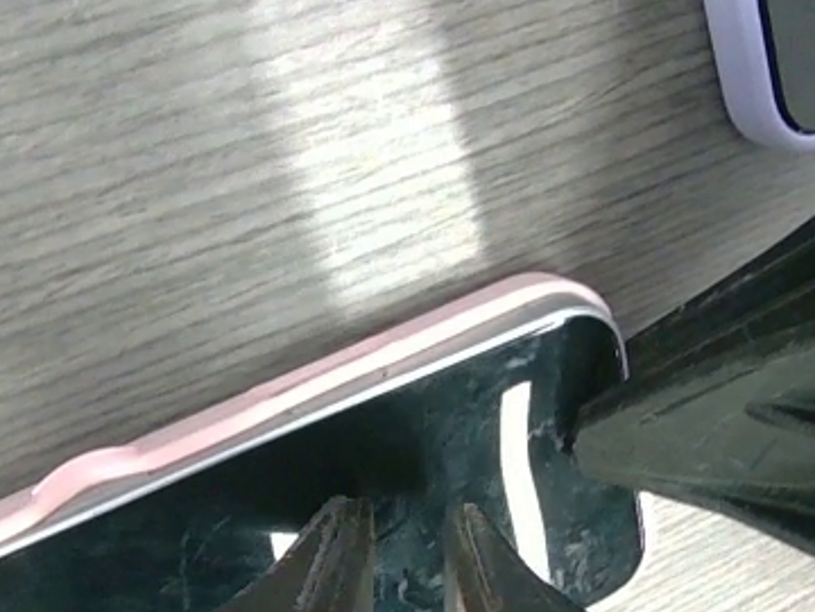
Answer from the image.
Seen from the wrist camera, the phone at (89, 567) is offset from the fingertips by 4.9 cm to the left.
Along the camera's viewing axis, the phone at (89, 567) is 14.0 cm out.
